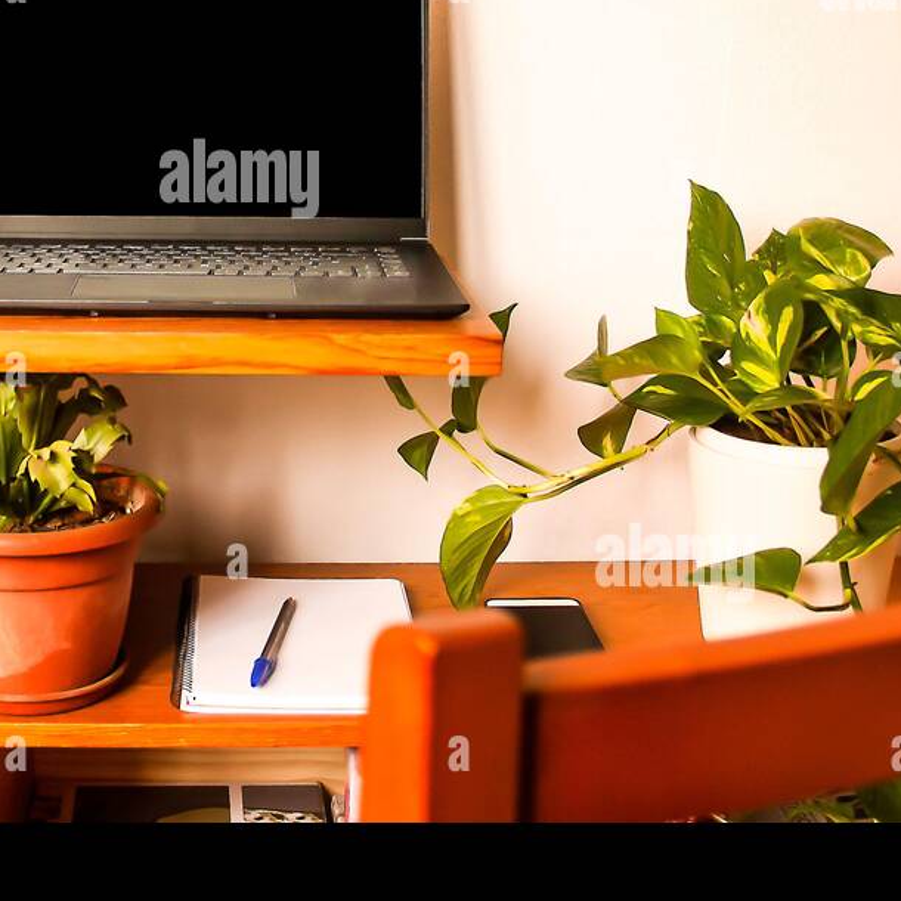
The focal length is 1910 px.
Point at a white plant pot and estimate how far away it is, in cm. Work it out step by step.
Location: (771, 519)
Endpoints: (697, 429), (836, 619)
Span in the image = √((836 - 697)² + (619 - 429)²) = 235 px
Real span ≈ 16.5 cm
Depth = focal length × real span / span in the image = 1910 × 16.5 / 235 = 134.1 cm
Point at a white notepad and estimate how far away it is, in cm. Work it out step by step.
Location: (303, 649)
Endpoints: (179, 659), (411, 619)
Span in the image = √((411 - 179)² + (659 - 619)²) = 235 px
Real span ≈ 17.4 cm
Depth = focal length × real span / span in the image = 1910 × 17.4 / 235 = 141.4 cm
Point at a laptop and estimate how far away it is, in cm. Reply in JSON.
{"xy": [192, 138], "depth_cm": 147.5}
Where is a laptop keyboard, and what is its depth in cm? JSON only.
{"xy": [192, 259], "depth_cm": 141.1}
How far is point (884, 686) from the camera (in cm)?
73.2
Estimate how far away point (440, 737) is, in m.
0.701
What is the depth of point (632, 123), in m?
1.565
